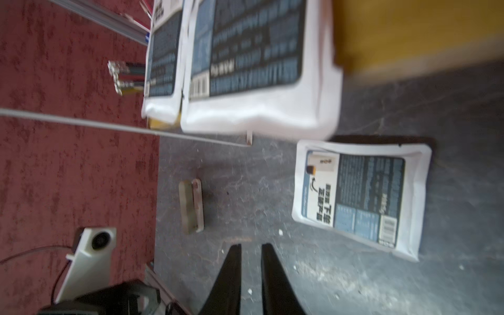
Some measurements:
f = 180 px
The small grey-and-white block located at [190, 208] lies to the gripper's left.
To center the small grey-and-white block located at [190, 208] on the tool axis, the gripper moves 12.5 cm left and 17.4 cm down.
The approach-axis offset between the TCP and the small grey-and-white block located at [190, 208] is 22.3 cm.
